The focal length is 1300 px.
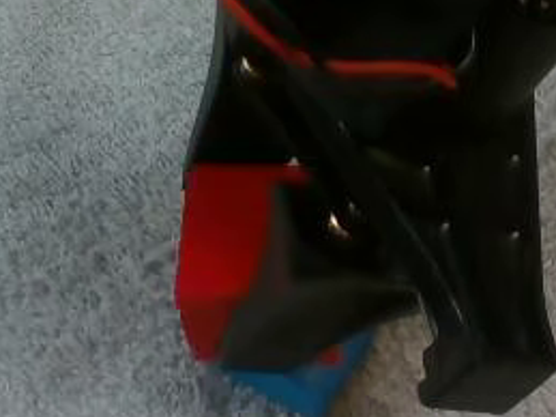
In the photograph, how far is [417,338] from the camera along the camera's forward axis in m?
0.378

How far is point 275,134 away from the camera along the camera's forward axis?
0.898 feet

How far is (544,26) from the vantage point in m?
0.240

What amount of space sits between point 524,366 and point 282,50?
77mm

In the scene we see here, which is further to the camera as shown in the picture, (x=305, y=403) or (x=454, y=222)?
(x=305, y=403)

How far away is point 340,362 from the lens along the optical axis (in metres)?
0.353

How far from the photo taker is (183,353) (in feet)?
1.270

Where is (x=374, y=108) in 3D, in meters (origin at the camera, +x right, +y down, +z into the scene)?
(0.019, -0.020, 0.257)

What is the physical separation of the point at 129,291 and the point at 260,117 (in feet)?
0.465

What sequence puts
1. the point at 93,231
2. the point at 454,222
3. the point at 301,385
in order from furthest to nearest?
the point at 93,231
the point at 301,385
the point at 454,222

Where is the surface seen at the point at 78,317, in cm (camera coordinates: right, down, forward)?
(-6.1, 3.3, 39.8)

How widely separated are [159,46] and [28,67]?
46 millimetres

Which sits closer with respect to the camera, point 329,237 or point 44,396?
point 329,237

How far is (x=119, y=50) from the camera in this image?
0.442 meters

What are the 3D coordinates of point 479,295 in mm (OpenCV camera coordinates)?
(39, 17, 258)

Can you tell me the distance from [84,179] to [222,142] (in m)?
0.146

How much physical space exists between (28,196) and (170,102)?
5.6 cm

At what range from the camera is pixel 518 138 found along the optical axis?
269 mm

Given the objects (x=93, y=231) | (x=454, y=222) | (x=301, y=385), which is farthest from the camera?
(x=93, y=231)

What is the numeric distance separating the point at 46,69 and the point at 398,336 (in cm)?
15.5

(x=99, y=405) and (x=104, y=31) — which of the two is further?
(x=104, y=31)

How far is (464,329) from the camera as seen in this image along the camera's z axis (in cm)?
25.7

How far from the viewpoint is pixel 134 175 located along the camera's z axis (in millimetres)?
418
